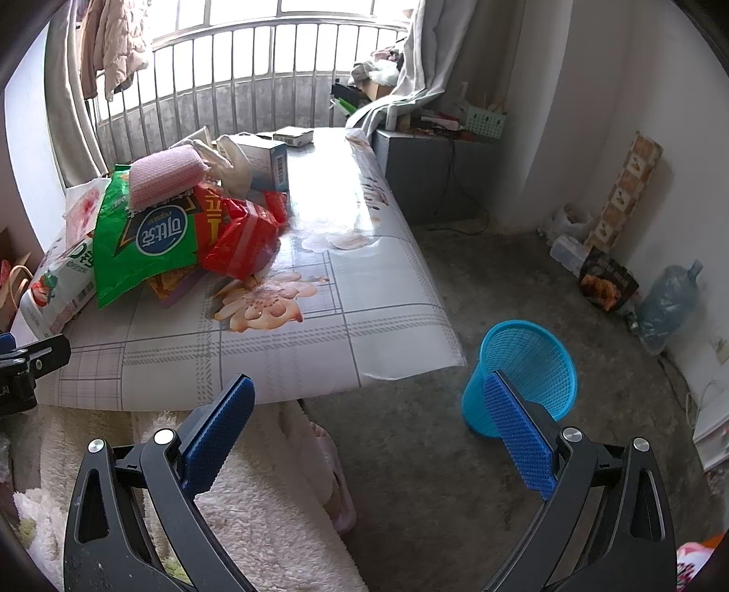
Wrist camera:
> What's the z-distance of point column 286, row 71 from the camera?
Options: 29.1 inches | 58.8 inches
58.8 inches
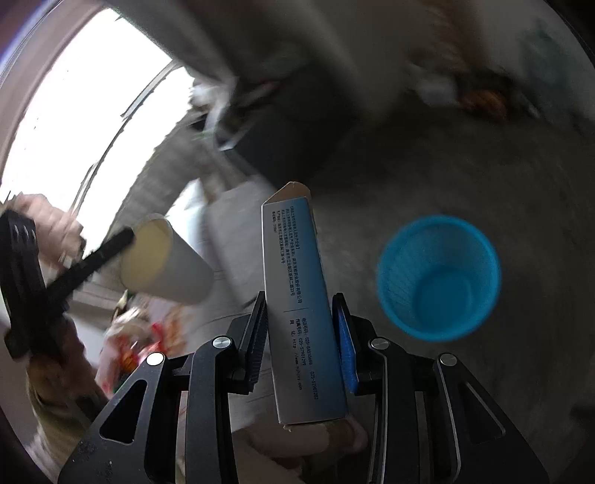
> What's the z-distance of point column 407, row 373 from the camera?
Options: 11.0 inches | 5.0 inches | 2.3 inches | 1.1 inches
2.3 inches
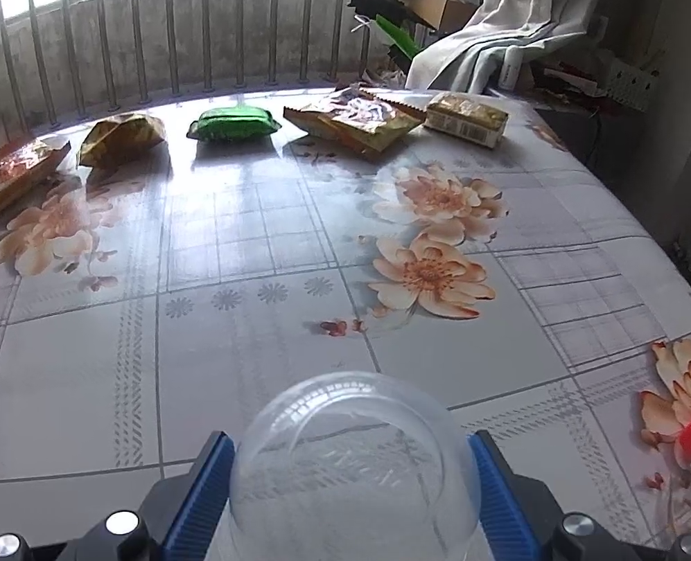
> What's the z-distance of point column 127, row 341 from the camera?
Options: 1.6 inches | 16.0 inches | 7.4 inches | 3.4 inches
7.4 inches
